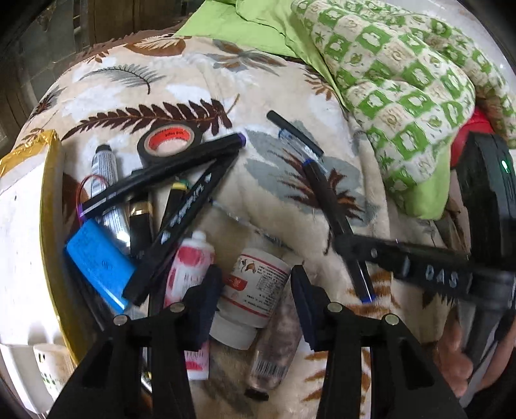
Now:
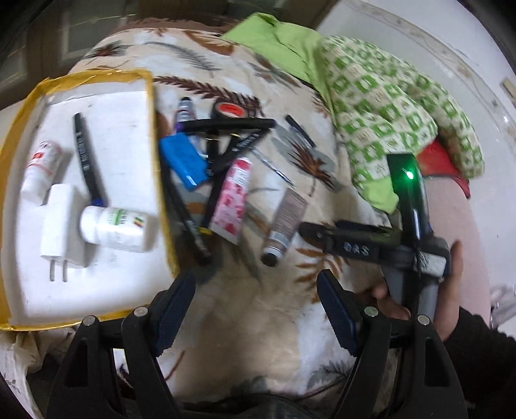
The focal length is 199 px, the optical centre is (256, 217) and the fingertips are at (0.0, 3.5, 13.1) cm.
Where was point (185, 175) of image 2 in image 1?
[108, 296]
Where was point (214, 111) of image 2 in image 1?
[143, 153]
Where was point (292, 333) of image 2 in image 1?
out of view
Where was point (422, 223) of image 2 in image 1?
out of view
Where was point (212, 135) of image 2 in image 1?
[139, 204]
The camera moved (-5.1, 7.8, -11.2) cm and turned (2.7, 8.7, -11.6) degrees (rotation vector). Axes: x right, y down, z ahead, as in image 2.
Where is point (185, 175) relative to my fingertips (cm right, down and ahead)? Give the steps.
Match in image 1: (108, 296)
Lens distortion: too large to triangulate
Depth ≈ 19.0 cm
Right of the camera ≈ -7.2 cm
Down from the camera ≈ -4.3 cm
From the fingertips = (right, down, depth) - fingertips = (-7.2, -4.3, 19.0) - (0.0, 3.5, 13.1) = (-7.2, -7.8, 5.9) cm
If I closed now, would that point be between the fingertips? no
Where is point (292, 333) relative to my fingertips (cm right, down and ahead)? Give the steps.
Match in image 1: out of view, so can't triangulate
Depth ≈ 16.5 cm
Right of the camera ≈ 3.5 cm
Down from the camera ≈ 11.1 cm
From the fingertips = (right, down, depth) - fingertips = (3.5, 11.1, 16.5) - (0.0, 3.5, 13.1) = (3.5, 7.6, 3.4) cm
If I closed now, would that point be between the fingertips? no
